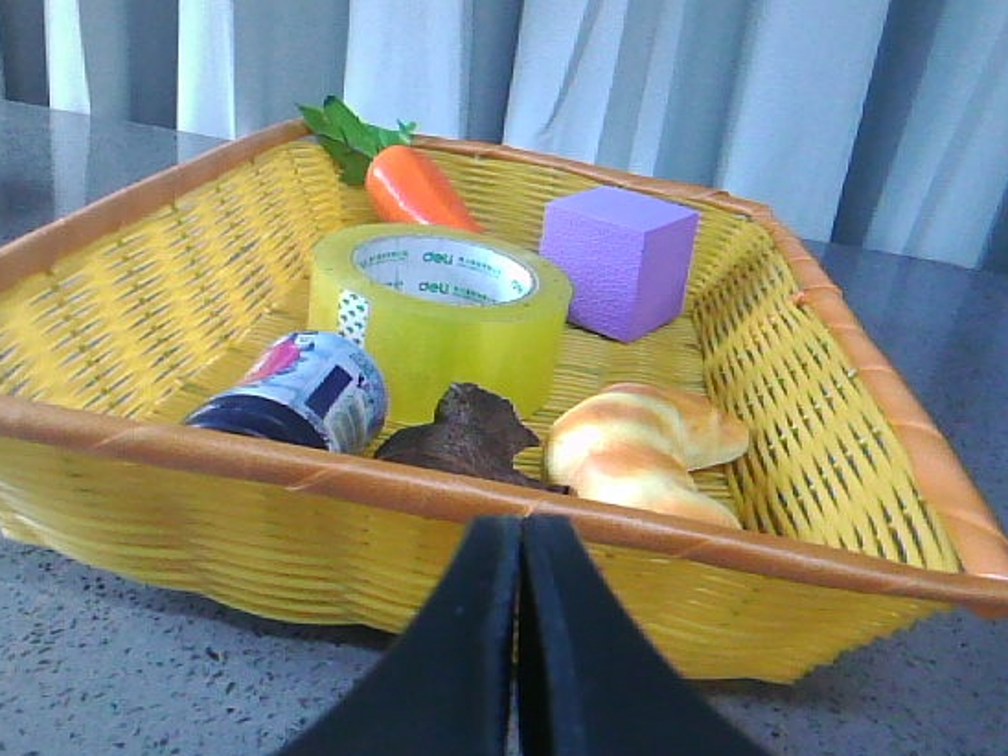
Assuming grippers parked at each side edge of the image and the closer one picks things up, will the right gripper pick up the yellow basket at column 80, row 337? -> No.
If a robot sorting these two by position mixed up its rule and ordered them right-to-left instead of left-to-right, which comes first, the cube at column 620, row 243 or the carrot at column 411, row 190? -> The cube.
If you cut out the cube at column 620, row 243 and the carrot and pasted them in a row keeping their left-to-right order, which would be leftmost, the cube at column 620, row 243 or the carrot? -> The carrot.
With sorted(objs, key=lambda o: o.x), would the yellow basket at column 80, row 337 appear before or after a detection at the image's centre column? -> Before.
